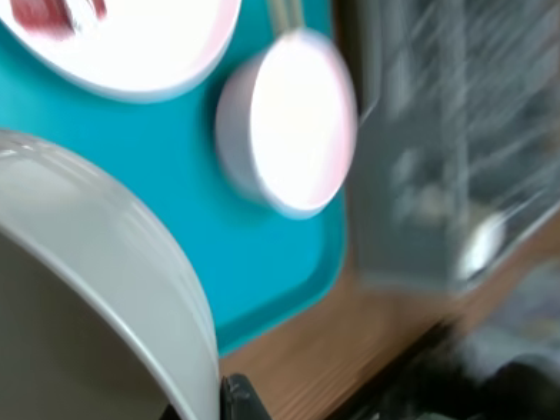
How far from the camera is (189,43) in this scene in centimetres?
29.2

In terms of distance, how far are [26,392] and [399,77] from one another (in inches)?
15.21

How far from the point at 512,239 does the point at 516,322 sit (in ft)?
1.847

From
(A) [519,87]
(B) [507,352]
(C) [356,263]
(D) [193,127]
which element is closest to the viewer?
(D) [193,127]

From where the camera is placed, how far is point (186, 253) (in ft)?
1.010

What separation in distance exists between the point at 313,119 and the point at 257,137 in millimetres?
56

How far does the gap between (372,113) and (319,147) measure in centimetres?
9.0

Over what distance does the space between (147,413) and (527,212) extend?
65.4cm

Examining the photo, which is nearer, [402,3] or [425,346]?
[402,3]

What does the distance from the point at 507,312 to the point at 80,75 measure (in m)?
1.032

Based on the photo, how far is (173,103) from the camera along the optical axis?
0.296 metres

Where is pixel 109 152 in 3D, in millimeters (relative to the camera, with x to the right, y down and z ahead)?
(-99, -34, 260)

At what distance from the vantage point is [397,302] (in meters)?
0.562

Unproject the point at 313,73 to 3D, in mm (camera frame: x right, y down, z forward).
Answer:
(23, -101, 354)

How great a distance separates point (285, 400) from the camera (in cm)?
40.2

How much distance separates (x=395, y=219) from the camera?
45.0 centimetres

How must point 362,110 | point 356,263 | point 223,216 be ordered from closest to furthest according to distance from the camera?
point 223,216 < point 362,110 < point 356,263

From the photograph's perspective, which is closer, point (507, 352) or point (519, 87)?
point (519, 87)

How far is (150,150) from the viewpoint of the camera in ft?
0.928

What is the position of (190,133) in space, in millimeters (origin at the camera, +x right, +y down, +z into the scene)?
(-60, -51, 307)

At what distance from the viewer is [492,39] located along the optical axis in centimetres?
69.9

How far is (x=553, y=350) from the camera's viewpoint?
995 millimetres

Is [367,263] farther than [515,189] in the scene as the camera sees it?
No
